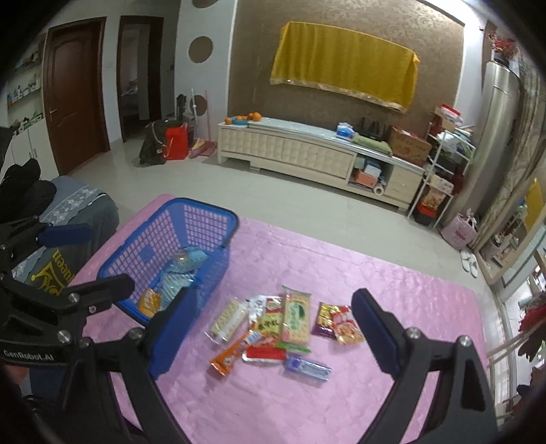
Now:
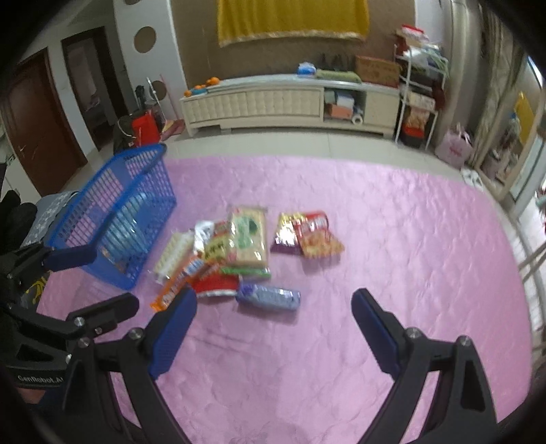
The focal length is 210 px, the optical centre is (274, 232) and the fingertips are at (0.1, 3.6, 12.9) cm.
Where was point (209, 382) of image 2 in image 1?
[255, 423]
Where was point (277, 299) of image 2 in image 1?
[315, 372]
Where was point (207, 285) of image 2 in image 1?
[261, 352]
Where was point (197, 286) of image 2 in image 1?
[251, 351]
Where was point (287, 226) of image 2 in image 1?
[325, 314]
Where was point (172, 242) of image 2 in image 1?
[229, 309]
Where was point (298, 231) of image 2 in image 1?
[333, 320]
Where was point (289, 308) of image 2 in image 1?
[323, 379]
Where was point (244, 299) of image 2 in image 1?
[291, 368]
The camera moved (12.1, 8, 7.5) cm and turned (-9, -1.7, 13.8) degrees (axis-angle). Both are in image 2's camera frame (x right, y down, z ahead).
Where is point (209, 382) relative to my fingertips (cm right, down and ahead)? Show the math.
Same point in image 1: (255, 423)
Lens distortion: too large to triangulate
Depth by eye ≈ 19.1 cm
Right of the camera ≈ -7.6 cm
Down from the camera ≈ 17.6 cm
Offset = (right, down, depth) - fingertips = (-7.6, 17.6, 19.1) - (0.1, 3.6, 12.9) = (-7.7, 14.0, 6.2) cm
Between the fingers? no
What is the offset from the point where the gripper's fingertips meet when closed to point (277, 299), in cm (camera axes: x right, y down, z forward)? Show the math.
Same point in image 1: (315, 372)
Lens distortion: too large to triangulate
Depth by eye ≈ 24.0 cm
Right of the camera ≈ 0.4 cm
Down from the camera ≈ 8.0 cm
Offset = (right, down, depth) - fingertips = (0.4, 8.0, 24.0) - (0.1, 3.6, 12.9) = (0.3, 4.4, 11.1) cm
Between the fingers? no
